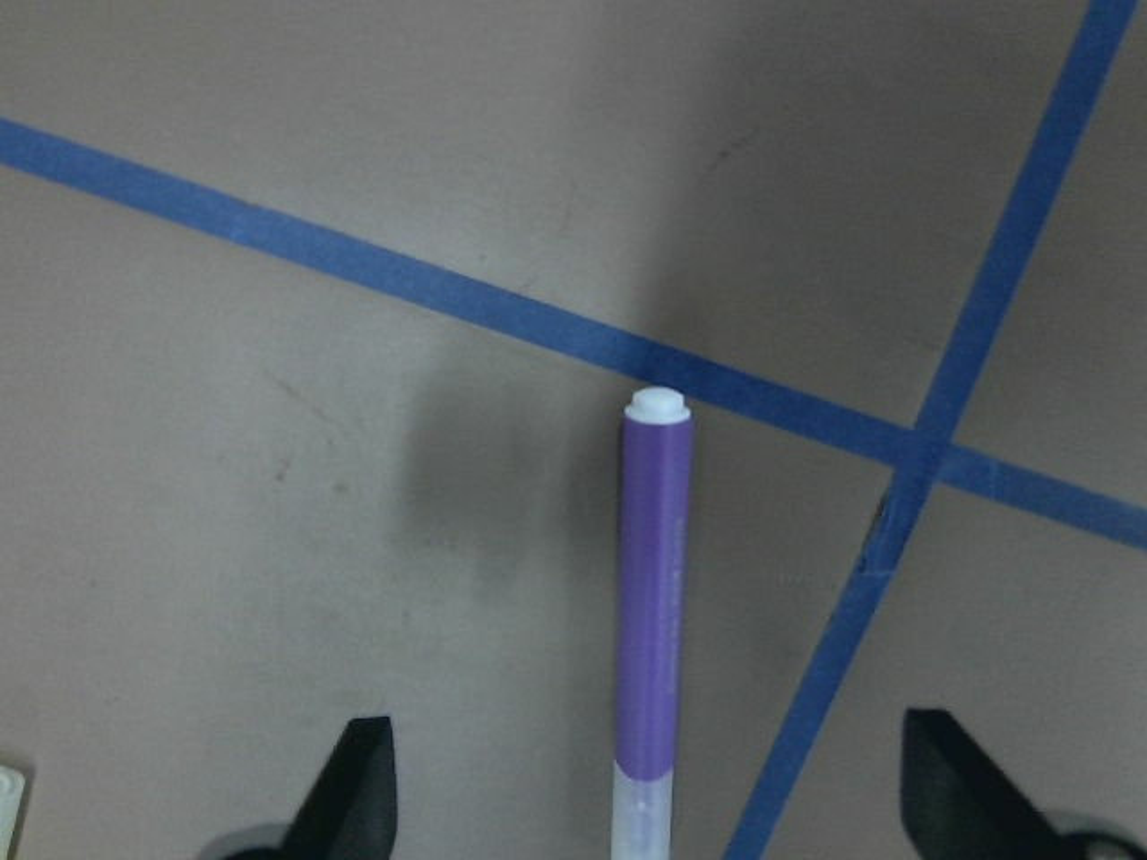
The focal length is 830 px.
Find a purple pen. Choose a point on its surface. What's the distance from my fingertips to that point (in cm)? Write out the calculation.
Where the fingertips would meet: pixel (642, 731), depth ≈ 16.0 cm
Purple pen: pixel (658, 425), depth ≈ 19.7 cm
Ahead = object depth − fingertip depth = 19.7 − 16.0 = 3.7 cm
Right of the fingertips ≈ 0.7 cm
Down from the fingertips ≈ -5.9 cm
Straight-line distance = √(ahead² + right² + down²) = √(3.7² + 0.7² + (-5.9)²) = 7.0 cm
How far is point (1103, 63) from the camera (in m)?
0.185
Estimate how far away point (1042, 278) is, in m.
0.196
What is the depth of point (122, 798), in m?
0.229
